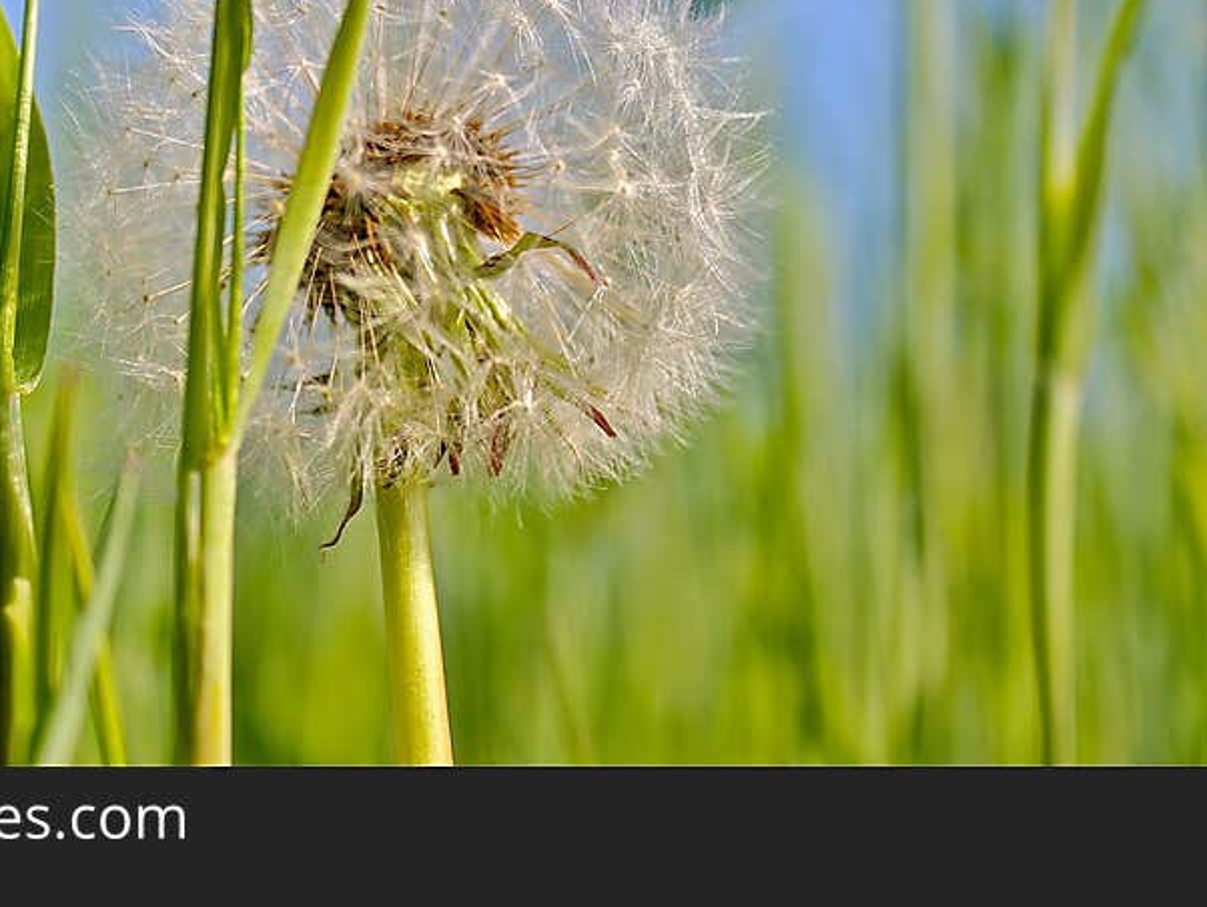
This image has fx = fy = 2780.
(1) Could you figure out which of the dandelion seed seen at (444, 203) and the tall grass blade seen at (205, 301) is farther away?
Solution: The dandelion seed.
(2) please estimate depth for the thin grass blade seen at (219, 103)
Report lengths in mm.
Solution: About 166 mm.
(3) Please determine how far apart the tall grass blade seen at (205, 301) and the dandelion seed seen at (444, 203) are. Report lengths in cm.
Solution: About 5.5 cm.
